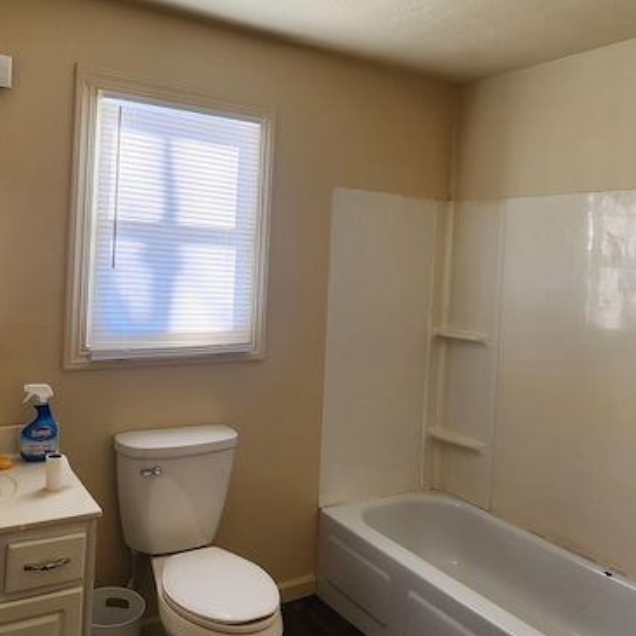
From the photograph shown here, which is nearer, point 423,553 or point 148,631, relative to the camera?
point 148,631

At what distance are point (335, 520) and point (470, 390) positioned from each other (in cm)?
89

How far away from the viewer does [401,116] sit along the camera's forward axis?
2.88m

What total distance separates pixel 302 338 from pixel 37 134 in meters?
1.37

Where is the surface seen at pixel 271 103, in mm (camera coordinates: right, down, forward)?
(-200, -906, 2442)

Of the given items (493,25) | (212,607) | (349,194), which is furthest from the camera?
(349,194)

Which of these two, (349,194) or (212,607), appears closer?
(212,607)

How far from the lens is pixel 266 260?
248cm

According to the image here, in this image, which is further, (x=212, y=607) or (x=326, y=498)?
(x=326, y=498)

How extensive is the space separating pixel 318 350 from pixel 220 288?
567mm

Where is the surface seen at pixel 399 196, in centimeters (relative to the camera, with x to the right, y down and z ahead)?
(38, -59, 293)

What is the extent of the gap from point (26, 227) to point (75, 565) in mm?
1062

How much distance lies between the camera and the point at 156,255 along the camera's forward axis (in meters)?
2.22

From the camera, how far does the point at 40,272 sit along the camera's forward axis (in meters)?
1.95

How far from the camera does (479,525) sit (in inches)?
117

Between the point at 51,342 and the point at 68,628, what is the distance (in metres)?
0.87

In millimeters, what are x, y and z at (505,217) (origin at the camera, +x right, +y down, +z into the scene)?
(842, -476, 2888)

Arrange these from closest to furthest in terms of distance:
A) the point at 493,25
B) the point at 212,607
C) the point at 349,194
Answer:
1. the point at 212,607
2. the point at 493,25
3. the point at 349,194

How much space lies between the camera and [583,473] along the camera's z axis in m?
2.64

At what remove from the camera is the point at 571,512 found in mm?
2688

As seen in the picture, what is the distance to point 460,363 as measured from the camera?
10.1ft

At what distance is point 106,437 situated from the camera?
2159 mm

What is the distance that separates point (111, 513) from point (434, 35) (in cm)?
224
